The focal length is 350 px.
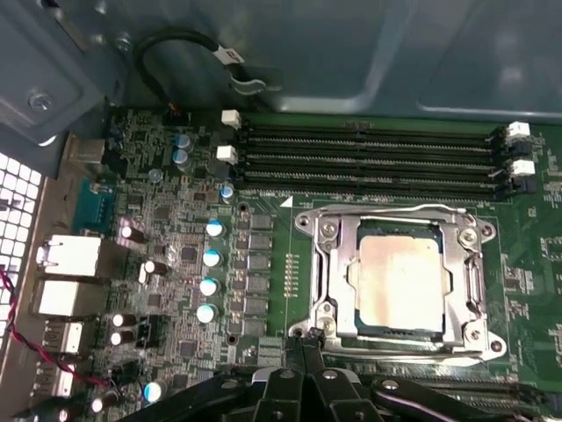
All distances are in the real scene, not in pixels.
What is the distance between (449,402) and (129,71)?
183mm

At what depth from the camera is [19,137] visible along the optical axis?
0.450 ft

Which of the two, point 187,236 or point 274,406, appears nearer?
point 274,406

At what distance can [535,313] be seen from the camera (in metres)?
0.169

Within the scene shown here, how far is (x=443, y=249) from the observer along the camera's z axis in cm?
17.2

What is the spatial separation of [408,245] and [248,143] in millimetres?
98

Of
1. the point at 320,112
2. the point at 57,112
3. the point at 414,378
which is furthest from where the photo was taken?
the point at 320,112

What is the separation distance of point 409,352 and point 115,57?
191 millimetres

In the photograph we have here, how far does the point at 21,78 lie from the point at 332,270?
146mm

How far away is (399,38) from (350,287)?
11.2cm

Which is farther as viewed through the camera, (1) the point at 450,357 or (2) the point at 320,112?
(2) the point at 320,112

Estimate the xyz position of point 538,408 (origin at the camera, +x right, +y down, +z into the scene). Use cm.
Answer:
(11.2, 8.3, 14.9)

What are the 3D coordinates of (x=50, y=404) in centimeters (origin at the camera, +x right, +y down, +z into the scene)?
(-10.2, 8.4, 15.3)

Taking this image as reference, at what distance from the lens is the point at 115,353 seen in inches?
6.63

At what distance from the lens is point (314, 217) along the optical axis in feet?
0.596

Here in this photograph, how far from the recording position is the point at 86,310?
0.517 feet

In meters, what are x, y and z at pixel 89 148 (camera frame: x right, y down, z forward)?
(-0.093, -0.033, 0.169)

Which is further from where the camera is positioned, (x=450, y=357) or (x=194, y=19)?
(x=450, y=357)

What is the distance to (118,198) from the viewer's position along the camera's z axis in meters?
0.189

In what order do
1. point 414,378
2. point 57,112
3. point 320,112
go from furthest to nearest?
1. point 320,112
2. point 414,378
3. point 57,112

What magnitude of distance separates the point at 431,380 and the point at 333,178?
109mm

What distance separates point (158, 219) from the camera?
7.31 inches

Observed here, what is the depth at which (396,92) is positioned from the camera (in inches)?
7.01
